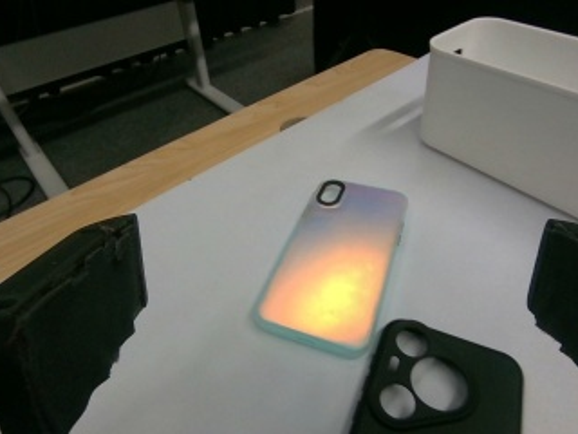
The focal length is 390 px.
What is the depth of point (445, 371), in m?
0.21
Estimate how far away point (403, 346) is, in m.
0.22
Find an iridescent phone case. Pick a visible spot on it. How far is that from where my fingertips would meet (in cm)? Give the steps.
Where the fingertips would meet: at (335, 239), depth ~ 11.2 cm
Iridescent phone case: at (335, 264), depth ~ 26.9 cm
Forward = object depth - fingertip depth = 26.9 - 11.2 = 15.7 cm
Right of the fingertips ~ 1.5 cm
Down from the fingertips ~ 2.6 cm
Straight-line distance = sqrt(forward**2 + right**2 + down**2) = sqrt(15.7**2 + 1.5**2 + 2.6**2) = 16.0 cm
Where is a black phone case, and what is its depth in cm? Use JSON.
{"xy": [441, 384], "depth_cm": 20.7}
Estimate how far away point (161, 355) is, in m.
0.23
